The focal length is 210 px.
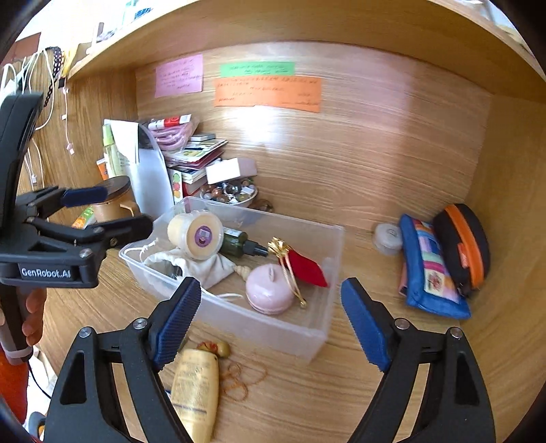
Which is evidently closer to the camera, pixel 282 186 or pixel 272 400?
pixel 272 400

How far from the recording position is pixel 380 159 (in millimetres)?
318

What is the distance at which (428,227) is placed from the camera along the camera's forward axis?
0.978ft

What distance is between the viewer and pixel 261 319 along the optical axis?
0.552 ft

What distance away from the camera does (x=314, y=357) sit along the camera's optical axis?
0.203 meters

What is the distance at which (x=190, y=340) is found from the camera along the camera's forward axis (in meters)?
0.212

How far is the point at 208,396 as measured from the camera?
14.2 centimetres

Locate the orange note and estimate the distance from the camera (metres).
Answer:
(268,94), 0.323 metres

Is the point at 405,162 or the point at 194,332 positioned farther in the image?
the point at 405,162

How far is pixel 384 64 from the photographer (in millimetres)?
221

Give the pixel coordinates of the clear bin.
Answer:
(338,235)

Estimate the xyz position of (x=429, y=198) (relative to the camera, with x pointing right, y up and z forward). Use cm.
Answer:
(29.9, 5.4, 30.9)

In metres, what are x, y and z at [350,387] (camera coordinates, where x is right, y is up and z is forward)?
(0.088, -0.175, 0.168)

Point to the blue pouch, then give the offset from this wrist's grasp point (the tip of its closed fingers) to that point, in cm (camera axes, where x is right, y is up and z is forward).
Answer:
[427,266], offset (21.8, -1.8, 10.1)

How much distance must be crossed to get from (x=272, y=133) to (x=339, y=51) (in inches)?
7.85

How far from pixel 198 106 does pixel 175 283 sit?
0.368m

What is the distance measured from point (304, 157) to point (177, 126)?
0.252m

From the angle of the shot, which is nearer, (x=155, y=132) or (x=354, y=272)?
(x=354, y=272)

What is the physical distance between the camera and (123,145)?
0.303 m

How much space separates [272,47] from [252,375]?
475 millimetres
